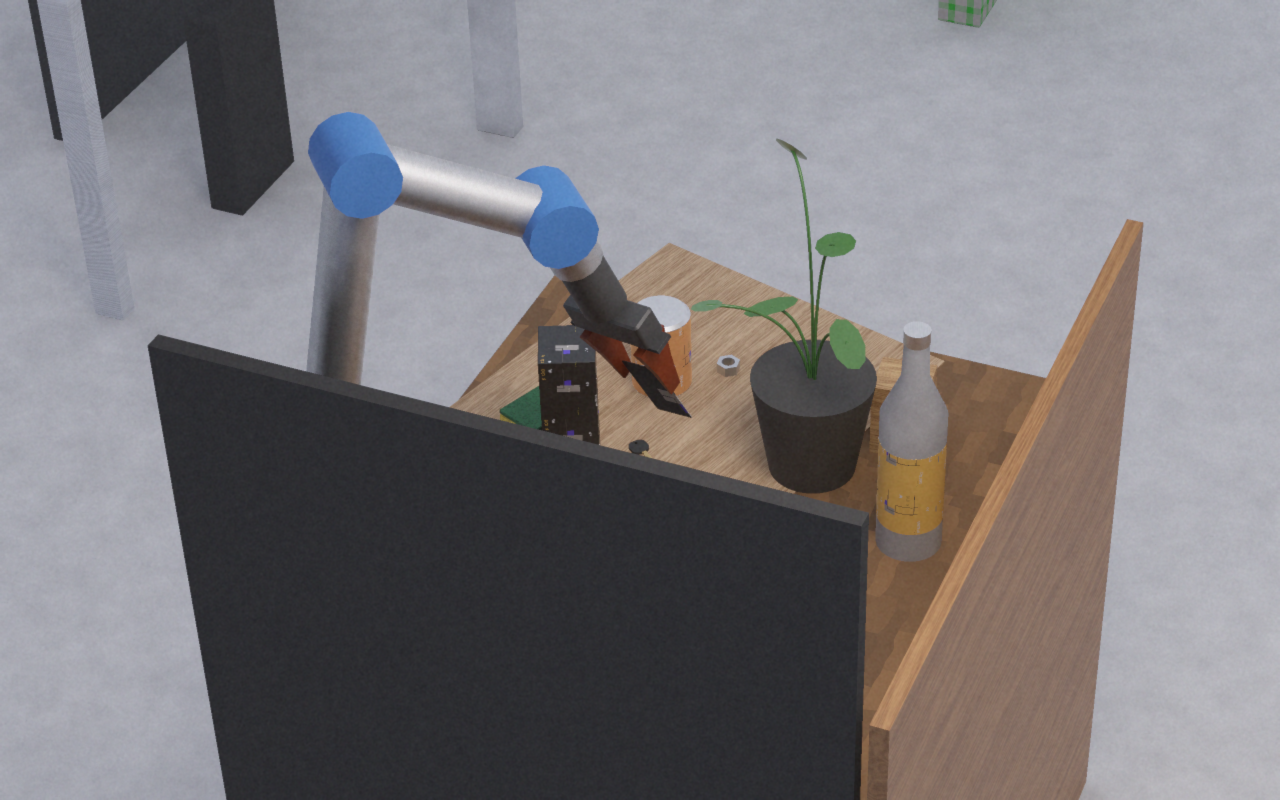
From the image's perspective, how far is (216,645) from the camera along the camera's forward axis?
9.523ft

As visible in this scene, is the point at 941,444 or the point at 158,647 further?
the point at 158,647

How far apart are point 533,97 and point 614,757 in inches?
104.61

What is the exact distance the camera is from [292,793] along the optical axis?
3.002m

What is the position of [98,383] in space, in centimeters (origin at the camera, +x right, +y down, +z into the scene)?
(-90.0, -2.7, 456.0)

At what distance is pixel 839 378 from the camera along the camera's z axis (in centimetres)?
317.7

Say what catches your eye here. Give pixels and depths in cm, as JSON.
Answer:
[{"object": "box", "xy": [568, 383], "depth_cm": 313.6}, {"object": "key", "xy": [639, 447], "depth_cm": 329.2}]

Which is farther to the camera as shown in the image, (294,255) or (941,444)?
(294,255)

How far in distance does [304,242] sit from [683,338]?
5.539 feet

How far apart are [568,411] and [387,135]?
2.078m

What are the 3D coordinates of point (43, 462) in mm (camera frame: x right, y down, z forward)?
(-957, 100, 4400)

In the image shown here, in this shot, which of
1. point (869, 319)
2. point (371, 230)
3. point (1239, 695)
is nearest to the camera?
point (371, 230)

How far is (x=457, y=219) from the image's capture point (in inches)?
106.67

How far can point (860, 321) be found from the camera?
4636mm

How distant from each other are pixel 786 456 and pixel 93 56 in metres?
2.382

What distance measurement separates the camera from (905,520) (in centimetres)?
308.8

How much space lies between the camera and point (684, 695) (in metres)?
2.652

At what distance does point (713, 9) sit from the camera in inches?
215.39
